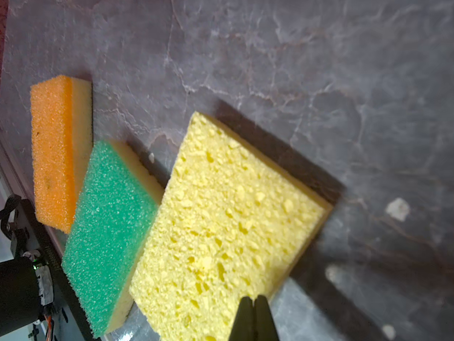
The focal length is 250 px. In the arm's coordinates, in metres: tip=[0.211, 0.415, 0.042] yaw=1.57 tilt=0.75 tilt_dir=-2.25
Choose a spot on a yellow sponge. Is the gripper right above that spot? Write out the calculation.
Yellow sponge: pixel (225, 223)
Going straight down, the gripper lands at: (280, 283)
Gap right in the image ≈ -0.017 m
Gap up in the image ≈ 0.027 m
Image right, in the arm's axes = (cos(yaw), sin(yaw)) = (cos(1.57), sin(1.57)) = (0.001, 1.000)
Image up, in the arm's axes = (-sin(yaw), cos(yaw)) = (-1.000, 0.001)
Move = gap right × image right + gap up × image up = -0.017 × (0.001, 1.000) + 0.027 × (-1.000, 0.001) = (-0.027, -0.017) m
Target = tip + move = (0.211, 0.415) + (-0.027, -0.017) = (0.184, 0.398) m
Distance to move = √((-0.027)² + (-0.017)²) = 0.032 m
Lined up (within 0.02 m)? 0.032 ≥ 0.02, so no
